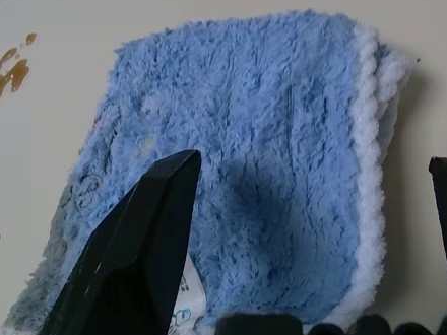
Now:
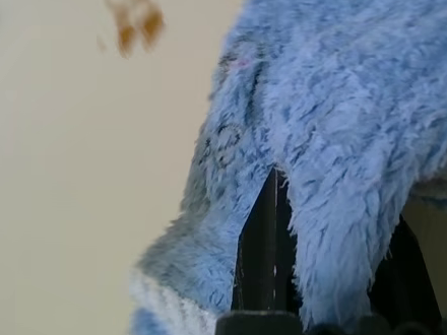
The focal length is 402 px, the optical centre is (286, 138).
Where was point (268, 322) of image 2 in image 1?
on the gripper
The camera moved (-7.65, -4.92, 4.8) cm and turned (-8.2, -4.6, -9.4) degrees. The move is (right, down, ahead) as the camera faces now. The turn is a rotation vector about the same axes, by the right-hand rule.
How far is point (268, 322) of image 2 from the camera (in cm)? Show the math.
Same point in image 1: it moves with the camera, so can't triangulate
Depth ≈ 6.0 cm
